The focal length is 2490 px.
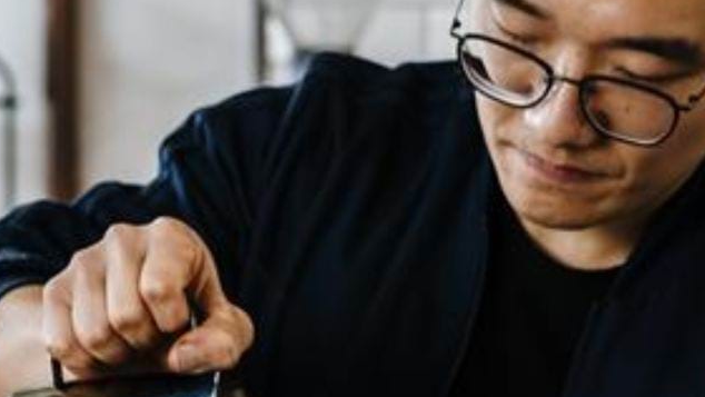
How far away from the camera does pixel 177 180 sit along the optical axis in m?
1.81

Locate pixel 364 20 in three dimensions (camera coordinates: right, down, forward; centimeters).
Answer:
(2, -24, 332)

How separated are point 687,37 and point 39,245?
492 mm

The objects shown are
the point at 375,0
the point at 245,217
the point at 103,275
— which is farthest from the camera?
the point at 375,0

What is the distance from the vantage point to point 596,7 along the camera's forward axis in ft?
4.99

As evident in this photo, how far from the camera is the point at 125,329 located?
4.90 feet

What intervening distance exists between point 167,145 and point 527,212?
13.5 inches

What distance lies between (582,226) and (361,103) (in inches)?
9.8

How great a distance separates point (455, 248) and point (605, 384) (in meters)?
0.15

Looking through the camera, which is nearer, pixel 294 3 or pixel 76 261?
pixel 76 261

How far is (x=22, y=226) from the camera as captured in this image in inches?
69.5

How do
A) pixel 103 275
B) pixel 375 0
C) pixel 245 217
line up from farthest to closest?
pixel 375 0, pixel 245 217, pixel 103 275

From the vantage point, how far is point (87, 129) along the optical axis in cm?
380

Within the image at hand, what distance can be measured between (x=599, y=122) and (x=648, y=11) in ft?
0.25

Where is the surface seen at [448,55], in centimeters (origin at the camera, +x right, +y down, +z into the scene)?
(13, -20, 350)

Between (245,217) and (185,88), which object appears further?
(185,88)

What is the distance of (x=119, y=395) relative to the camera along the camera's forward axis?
1.54 metres

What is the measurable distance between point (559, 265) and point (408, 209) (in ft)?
0.38

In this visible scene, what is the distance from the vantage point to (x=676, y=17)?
5.04ft

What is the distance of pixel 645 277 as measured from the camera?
1.73 metres

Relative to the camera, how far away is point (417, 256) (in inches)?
69.7

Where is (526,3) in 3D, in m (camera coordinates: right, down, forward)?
(0.11, -0.12, 1.53)
